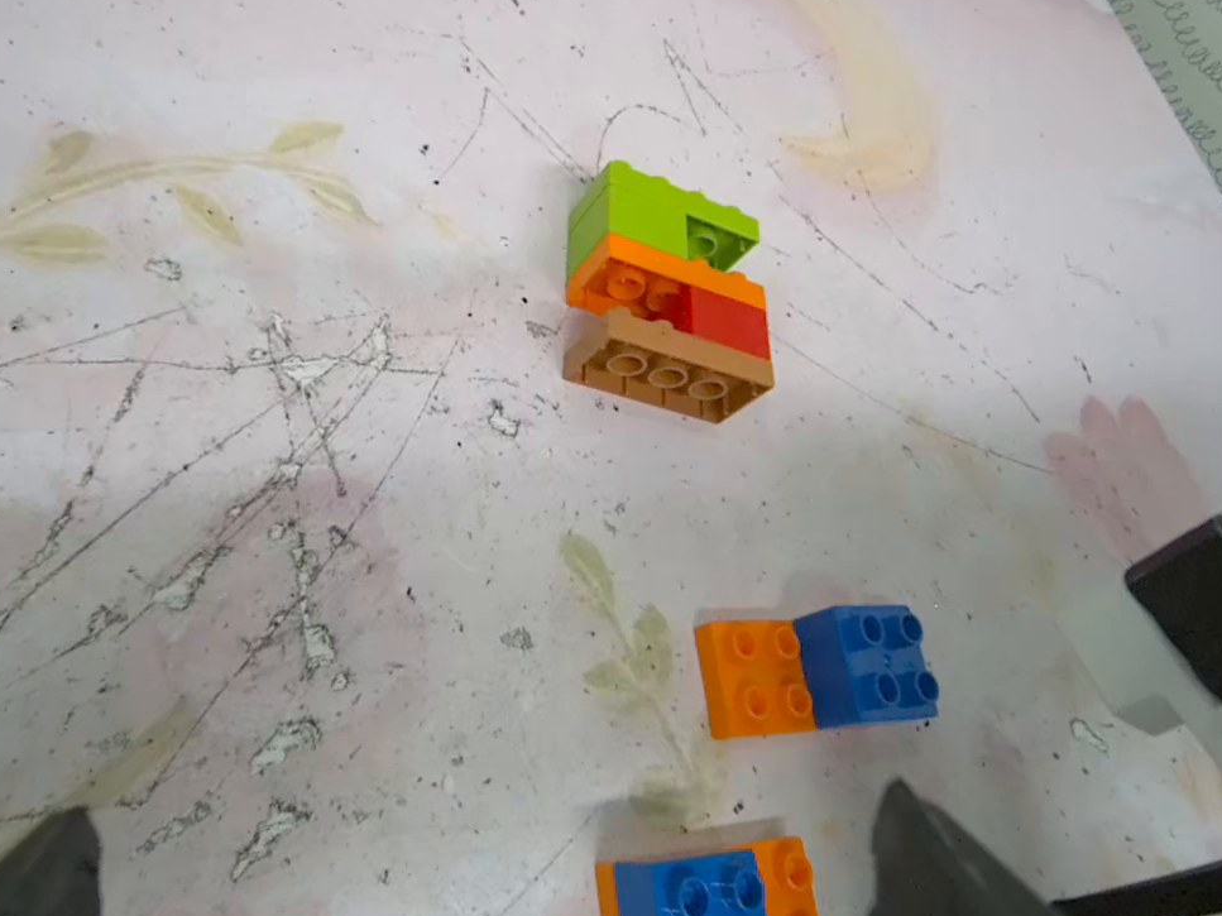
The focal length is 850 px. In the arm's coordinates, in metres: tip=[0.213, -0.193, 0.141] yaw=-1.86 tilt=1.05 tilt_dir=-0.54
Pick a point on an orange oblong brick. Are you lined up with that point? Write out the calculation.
Orange oblong brick: pixel (757, 695)
Spot straight below the gripper: (277, 886)
Error right in the image ≈ 0.135 m
Error up in the image ≈ 0.047 m
Image right, in the arm's axes = (cos(yaw), sin(yaw)) = (cos(-1.86), sin(-1.86)) = (-0.285, -0.958)
Image up, in the arm's axes = (-sin(yaw), cos(yaw)) = (0.958, -0.285)
Move = error right * image right + error up * image up = 0.135 * (-0.285, -0.958) + 0.047 * (0.958, -0.285) = (0.007, -0.143) m
Target = tip + move = (0.213, -0.193) + (0.007, -0.143) = (0.220, -0.336) m
Length of the move = sqrt(0.007^2 + (-0.143)^2) = 0.143 m
Lined up (within 0.02 m)? 0.143 >= 0.02, so no
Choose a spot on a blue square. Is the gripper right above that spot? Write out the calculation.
Blue square: pixel (690, 906)
Spot straight below the gripper: (277, 886)
Error right in the image ≈ 0.094 m
Error up in the image ≈ -0.004 m
Image right, in the arm's axes = (cos(yaw), sin(yaw)) = (cos(-1.86), sin(-1.86)) = (-0.285, -0.958)
Image up, in the arm's axes = (-sin(yaw), cos(yaw)) = (0.958, -0.285)
Move = error right * image right + error up * image up = 0.094 * (-0.285, -0.958) + (-0.004) * (0.958, -0.285) = (-0.031, -0.089) m
Target = tip + move = (0.213, -0.193) + (-0.031, -0.089) = (0.182, -0.282) m
Length of the move = sqrt((-0.031)^2 + (-0.089)^2) = 0.094 m
Lined up (within 0.02 m)? 0.094 >= 0.02, so no
